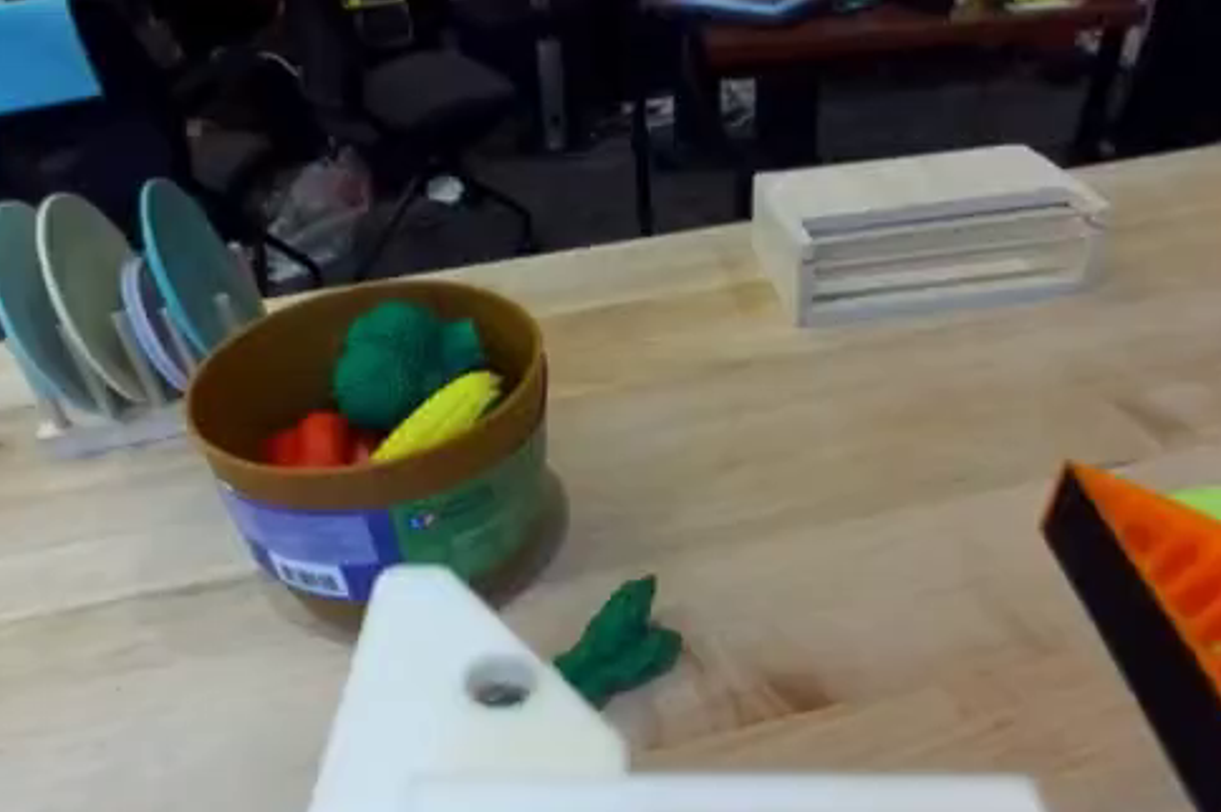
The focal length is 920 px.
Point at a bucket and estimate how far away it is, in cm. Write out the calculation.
Location: (447, 508)
Endpoints: (211, 465), (544, 424)
Size in pixels = sqrt((544 - 211)^2 + (465 - 424)^2) = 336 px
True size: about 12.0 cm
Distance from the camera = focal length * true size / size in pixels = 920 * 12.0 / 336 = 32.9 cm
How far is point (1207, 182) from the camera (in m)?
0.662
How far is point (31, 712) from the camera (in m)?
0.363
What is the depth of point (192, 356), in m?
0.478
